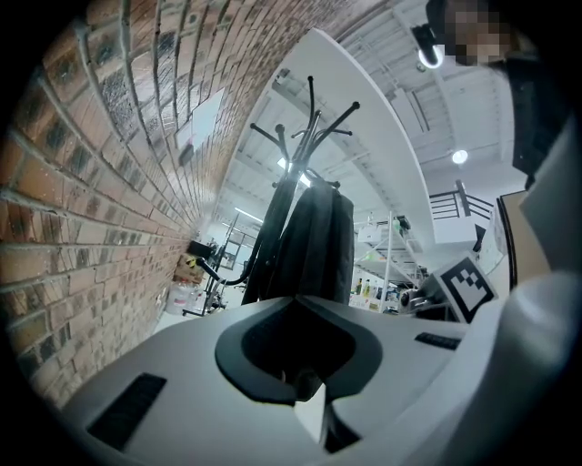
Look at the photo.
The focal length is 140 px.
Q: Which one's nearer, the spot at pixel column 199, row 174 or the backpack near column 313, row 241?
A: the backpack near column 313, row 241
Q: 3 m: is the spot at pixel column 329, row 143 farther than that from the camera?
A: no
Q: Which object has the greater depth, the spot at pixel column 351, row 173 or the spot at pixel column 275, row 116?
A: the spot at pixel column 351, row 173
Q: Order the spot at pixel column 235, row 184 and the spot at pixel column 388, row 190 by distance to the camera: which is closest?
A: the spot at pixel column 388, row 190
